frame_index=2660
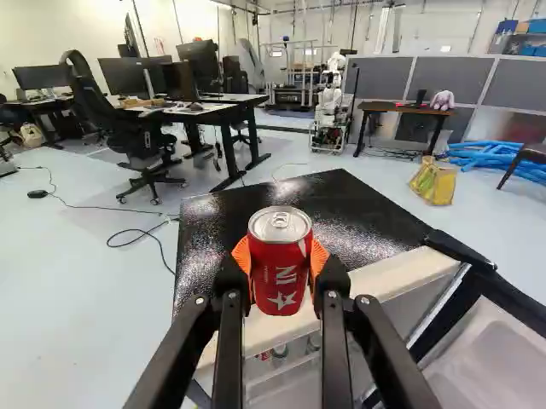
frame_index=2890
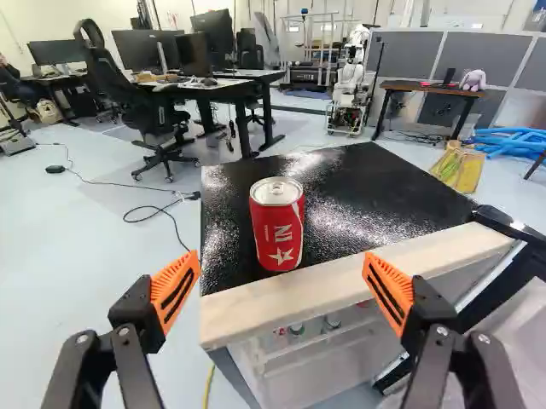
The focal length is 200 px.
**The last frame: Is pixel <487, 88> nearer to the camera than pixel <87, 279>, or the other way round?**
pixel <87, 279>

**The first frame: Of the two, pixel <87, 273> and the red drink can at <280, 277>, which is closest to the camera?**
red drink can at <280, 277>

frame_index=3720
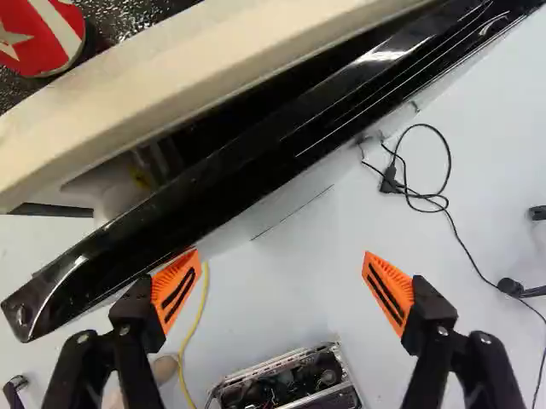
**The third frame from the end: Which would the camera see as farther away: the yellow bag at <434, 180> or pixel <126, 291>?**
yellow bag at <434, 180>

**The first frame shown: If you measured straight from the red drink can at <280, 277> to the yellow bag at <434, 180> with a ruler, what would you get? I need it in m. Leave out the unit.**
2.20

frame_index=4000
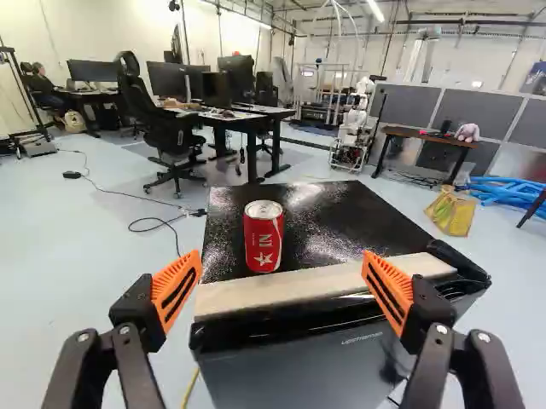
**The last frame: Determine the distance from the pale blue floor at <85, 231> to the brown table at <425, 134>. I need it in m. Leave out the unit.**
3.67

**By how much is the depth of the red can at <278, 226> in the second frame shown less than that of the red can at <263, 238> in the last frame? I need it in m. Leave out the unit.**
0.08

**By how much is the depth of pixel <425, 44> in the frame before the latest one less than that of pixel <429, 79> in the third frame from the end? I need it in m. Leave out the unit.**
2.43

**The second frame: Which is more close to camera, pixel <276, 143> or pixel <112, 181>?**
pixel <112, 181>

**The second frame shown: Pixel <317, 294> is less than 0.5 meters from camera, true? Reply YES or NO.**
YES

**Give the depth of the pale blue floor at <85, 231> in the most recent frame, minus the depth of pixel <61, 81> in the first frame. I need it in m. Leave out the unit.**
-1.38

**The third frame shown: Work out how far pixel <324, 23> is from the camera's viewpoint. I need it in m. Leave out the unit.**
0.13

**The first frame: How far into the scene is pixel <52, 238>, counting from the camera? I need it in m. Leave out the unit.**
1.57

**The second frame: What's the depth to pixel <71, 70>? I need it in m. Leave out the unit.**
3.16

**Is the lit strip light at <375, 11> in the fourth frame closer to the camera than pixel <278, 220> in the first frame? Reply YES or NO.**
NO

